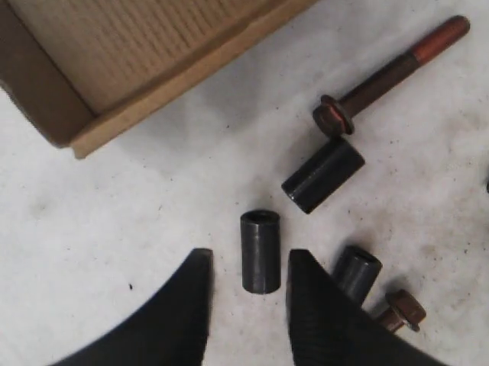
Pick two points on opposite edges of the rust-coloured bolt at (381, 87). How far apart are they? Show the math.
True size ~ 6.5 cm
Edges: (319, 126), (452, 44)
Size in the image = sqrt((452 - 319)**2 + (126 - 44)**2) = 156 px
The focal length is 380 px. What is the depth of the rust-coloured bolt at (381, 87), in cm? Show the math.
Depth = focal length * true size / size in the image = 380 * 6.5 / 156 = 15.8 cm
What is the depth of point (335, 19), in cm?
16.0
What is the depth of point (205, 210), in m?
0.175
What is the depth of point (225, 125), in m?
0.167
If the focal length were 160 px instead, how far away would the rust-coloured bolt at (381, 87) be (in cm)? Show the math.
Depth = focal length * true size / size in the image = 160 * 6.5 / 156 = 6.7 cm
